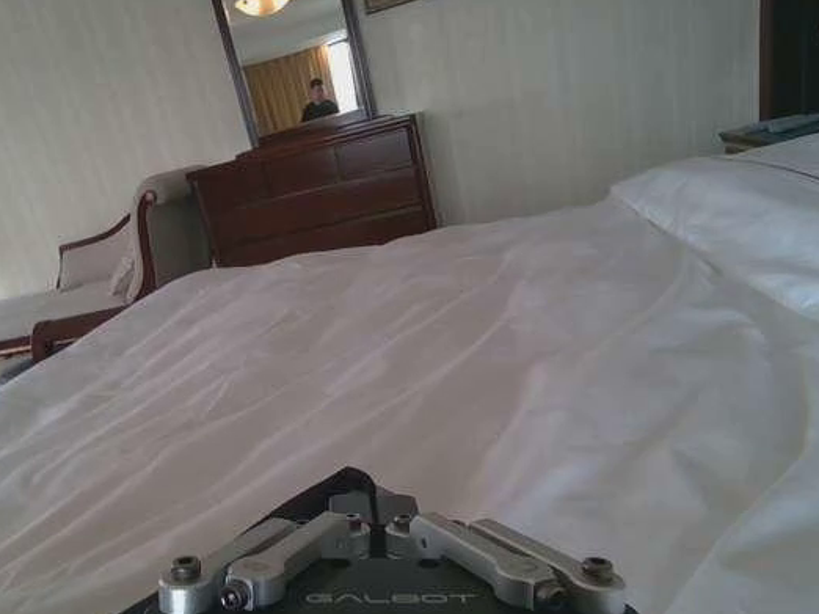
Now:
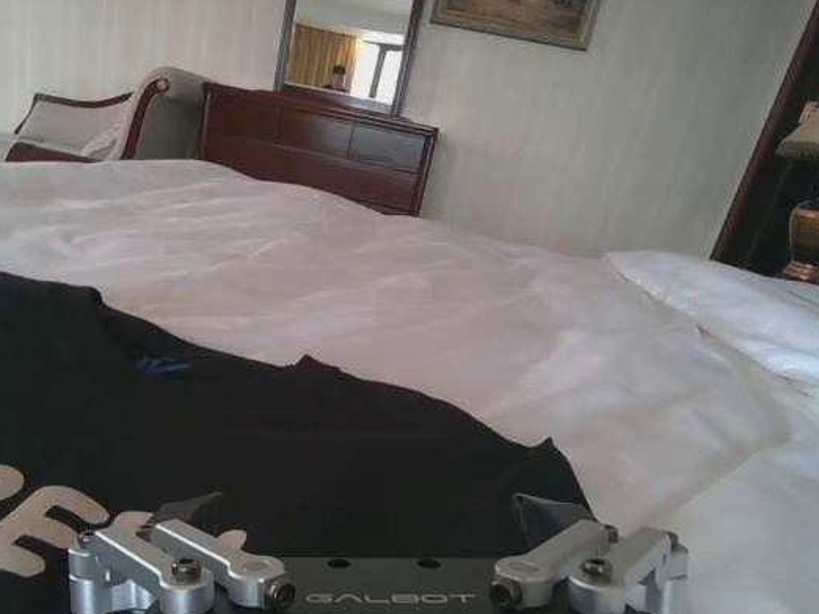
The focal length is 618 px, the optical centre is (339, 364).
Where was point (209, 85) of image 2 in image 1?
[192, 175]
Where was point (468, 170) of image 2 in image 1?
[465, 133]
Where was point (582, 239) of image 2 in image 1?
[611, 147]
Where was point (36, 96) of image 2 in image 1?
[61, 248]
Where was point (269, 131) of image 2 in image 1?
[261, 189]
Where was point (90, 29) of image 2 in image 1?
[78, 170]
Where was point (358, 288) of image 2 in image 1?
[308, 411]
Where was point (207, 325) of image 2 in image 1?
[133, 566]
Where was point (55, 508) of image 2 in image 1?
out of view
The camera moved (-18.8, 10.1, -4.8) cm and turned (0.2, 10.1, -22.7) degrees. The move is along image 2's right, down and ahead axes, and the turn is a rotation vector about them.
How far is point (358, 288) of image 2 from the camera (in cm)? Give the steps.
Match in image 1: (308, 411)
Lens distortion: small
Without the rotation = (308, 411) rotated by (-0.2, -10.1, 22.7) degrees = (183, 377)
Disparity in x = 183 − 358 = -175 px
Pixels from centre = 183 − 339 = -156 px
Depth = (focal length × move right − pixels from centre × move ahead) / disparity = (618 × (-18.8) − (-156) × (-4.8)) / (-175) = (-11618.4 − 748.8) / (-175) = -12367.2 / (-175) = 70.7 cm
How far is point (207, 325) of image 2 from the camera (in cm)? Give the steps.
Match in image 1: (133, 566)
Lens distortion: small
Without the rotation = (133, 566) rotated by (-0.2, -10.1, 22.7) degrees = (-66, 460)
Disparity in x = -66 − 207 = -273 px
Pixels from centre = -66 − 339 = -405 px
Depth = (focal length × move right − pixels from centre × move ahead) / disparity = (618 × (-18.8) − (-405) × (-4.8)) / (-273) = (-11618.4 − 1944) / (-273) = -13562.4 / (-273) = 49.7 cm
